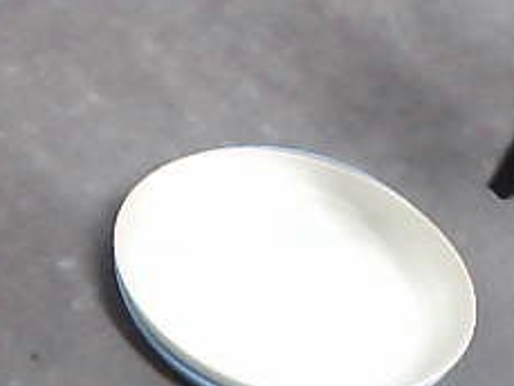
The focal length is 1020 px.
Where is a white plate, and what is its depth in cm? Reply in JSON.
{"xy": [279, 274], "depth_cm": 58.4}
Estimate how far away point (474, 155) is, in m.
0.689
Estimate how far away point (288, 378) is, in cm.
53.6
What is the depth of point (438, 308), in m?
0.573
